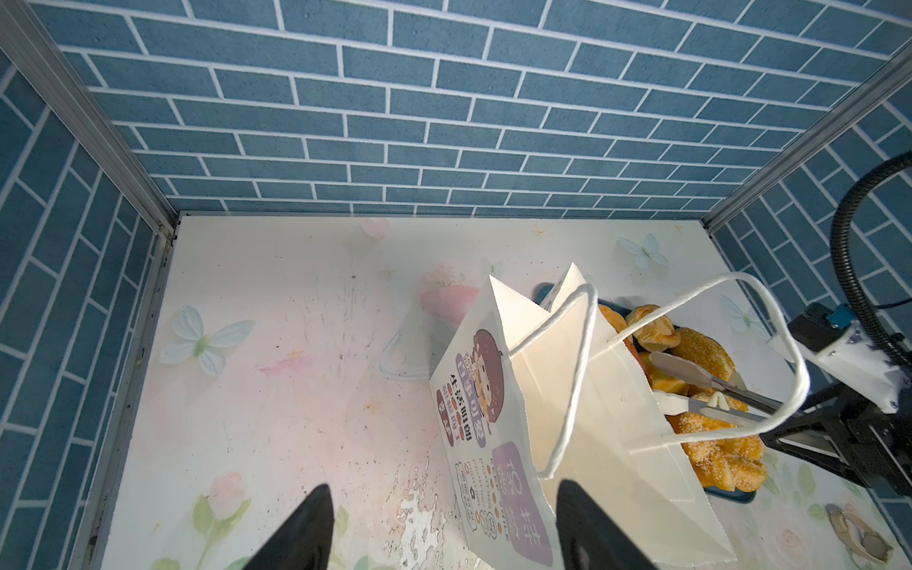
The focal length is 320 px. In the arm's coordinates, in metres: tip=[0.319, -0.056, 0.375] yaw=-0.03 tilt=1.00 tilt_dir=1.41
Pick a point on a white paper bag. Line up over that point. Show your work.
White paper bag: at (501, 398)
Going straight down, the gripper lands at: (383, 506)
Offset right in the image ≈ 0.069 m
Offset up in the image ≈ 0.062 m
Image right, in the arm's axes = (cos(yaw), sin(yaw)) = (cos(-0.03), sin(-0.03)) = (1.000, -0.030)
Image up, in the arm's axes = (-sin(yaw), cos(yaw)) = (0.030, 1.000)
Move = offset right × image right + offset up × image up = 0.069 × (1.000, -0.030) + 0.062 × (0.030, 1.000) = (0.071, 0.060) m
Goal = tip + move = (0.319, -0.056) + (0.071, 0.060) = (0.390, 0.004) m
Length of the move = √(0.071² + 0.060²) = 0.093 m
Lined up before moving (within 0.02 m)? 0.093 ≥ 0.02, so no
